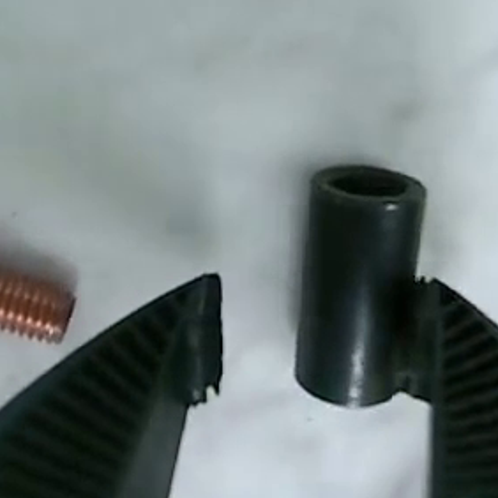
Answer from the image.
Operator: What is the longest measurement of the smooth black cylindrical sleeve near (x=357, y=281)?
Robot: 3.7 cm
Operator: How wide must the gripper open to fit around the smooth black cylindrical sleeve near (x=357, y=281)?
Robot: 1.7 cm
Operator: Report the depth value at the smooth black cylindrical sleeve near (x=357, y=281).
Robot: 11.4 cm
